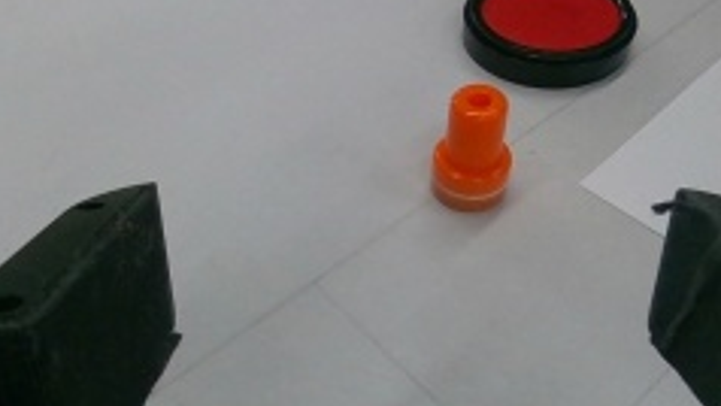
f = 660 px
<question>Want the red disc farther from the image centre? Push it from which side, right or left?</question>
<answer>left</answer>
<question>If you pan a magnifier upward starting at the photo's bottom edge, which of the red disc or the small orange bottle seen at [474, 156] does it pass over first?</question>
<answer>the small orange bottle</answer>
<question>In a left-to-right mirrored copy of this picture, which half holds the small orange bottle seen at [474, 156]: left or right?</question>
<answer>left</answer>
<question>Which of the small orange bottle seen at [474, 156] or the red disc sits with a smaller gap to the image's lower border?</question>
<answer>the small orange bottle</answer>
